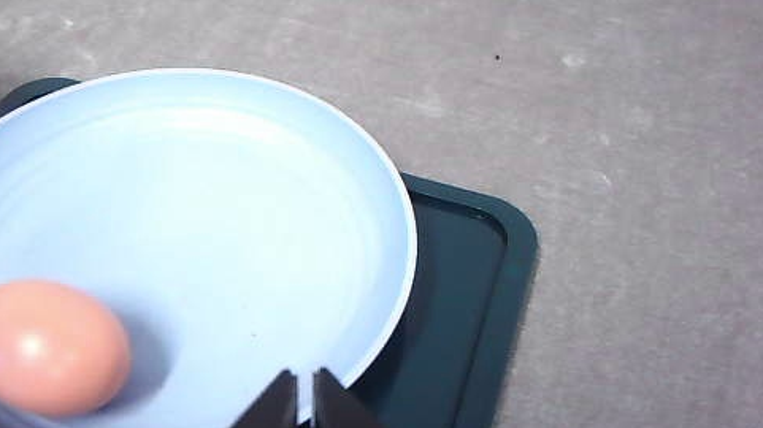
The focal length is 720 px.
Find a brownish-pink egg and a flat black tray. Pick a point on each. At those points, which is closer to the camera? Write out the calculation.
Brownish-pink egg: pixel (45, 347), depth: about 22.6 cm
Flat black tray: pixel (471, 284), depth: about 29.2 cm
Compare the depths: 22.6 < 29.2
Closer to the camera: brownish-pink egg
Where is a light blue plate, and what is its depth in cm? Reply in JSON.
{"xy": [194, 206], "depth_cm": 31.5}
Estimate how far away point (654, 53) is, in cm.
39.6
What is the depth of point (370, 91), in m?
0.38
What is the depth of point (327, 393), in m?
0.11
